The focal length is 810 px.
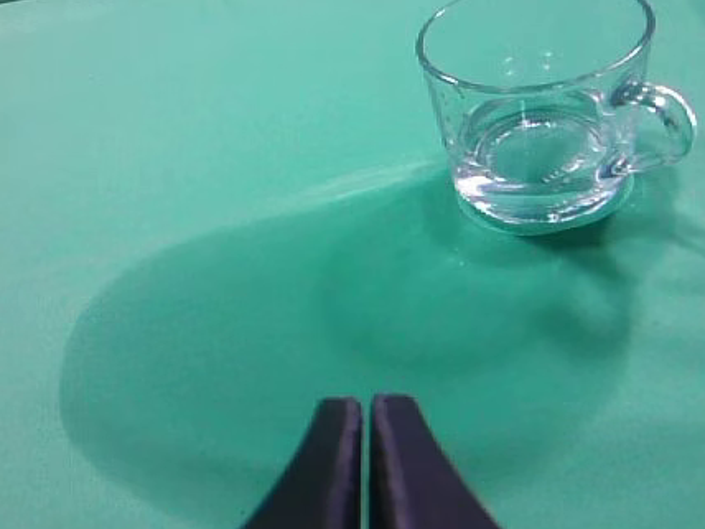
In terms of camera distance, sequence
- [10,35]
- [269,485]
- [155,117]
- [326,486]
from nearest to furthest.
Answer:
[326,486] < [269,485] < [155,117] < [10,35]

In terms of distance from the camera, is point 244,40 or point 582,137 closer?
point 582,137

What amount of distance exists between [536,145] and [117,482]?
20.2 cm

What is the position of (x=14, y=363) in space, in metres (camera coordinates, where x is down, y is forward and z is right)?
(0.043, 0.354, -0.146)

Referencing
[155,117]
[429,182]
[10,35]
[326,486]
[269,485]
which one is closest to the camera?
[326,486]

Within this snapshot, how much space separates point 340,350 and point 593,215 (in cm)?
12.2

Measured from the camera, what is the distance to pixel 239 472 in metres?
0.291

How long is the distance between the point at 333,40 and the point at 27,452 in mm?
310

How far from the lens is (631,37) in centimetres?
33.2

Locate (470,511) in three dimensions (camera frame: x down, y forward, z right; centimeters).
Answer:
(2.6, 8.6, 1.2)

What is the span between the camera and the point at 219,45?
537 mm

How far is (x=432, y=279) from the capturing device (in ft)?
1.124

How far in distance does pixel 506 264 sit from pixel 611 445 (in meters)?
0.095

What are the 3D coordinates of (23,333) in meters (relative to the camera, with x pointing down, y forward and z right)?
(0.031, 0.367, -0.148)

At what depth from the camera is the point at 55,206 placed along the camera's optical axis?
436 millimetres

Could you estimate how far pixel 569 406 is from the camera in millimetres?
284

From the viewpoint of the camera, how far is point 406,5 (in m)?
0.524

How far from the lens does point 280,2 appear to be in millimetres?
563

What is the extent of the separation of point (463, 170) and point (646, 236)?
7.9 centimetres

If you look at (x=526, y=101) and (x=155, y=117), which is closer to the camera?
(x=526, y=101)

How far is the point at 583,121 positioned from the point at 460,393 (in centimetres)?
11.3

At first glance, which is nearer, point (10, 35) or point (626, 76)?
point (626, 76)

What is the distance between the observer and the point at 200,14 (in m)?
0.574
